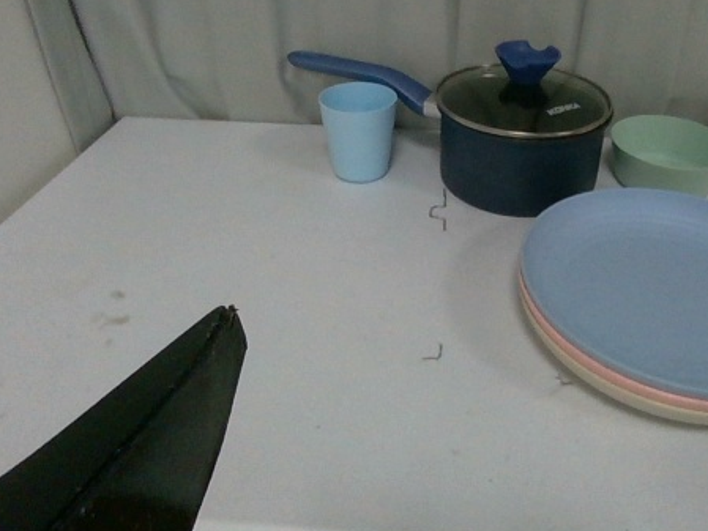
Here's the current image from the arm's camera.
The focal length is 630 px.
### So in this shot, is the light blue cup right or left of the green bowl at (678, 152)?
Left

### Is the light blue cup slimmer than 14 centimeters? Write 1 for yes and 0 for no.
1

### In the photo, is the light blue cup further right or further left than the blue plate at (658, 281)?
Left

### quick one: in the image, would the green bowl at (678, 152) go down or up to get to the blue plate at (658, 281)?
Down

